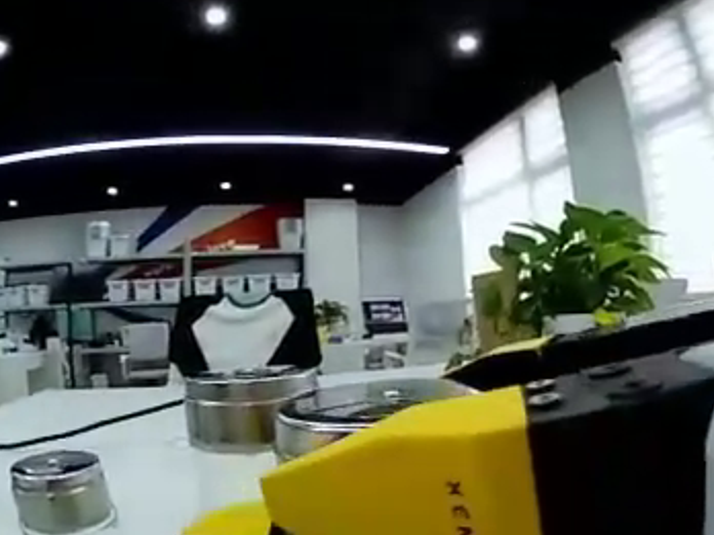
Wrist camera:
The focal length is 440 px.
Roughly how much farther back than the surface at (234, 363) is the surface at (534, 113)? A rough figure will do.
7 feet
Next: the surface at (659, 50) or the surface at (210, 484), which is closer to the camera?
the surface at (210, 484)
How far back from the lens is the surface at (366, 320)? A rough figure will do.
11 feet
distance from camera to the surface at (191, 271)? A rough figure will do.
17 feet
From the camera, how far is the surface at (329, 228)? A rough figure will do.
18 feet
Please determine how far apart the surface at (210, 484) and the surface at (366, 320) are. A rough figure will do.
11 feet
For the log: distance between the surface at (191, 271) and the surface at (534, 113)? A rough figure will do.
14 feet
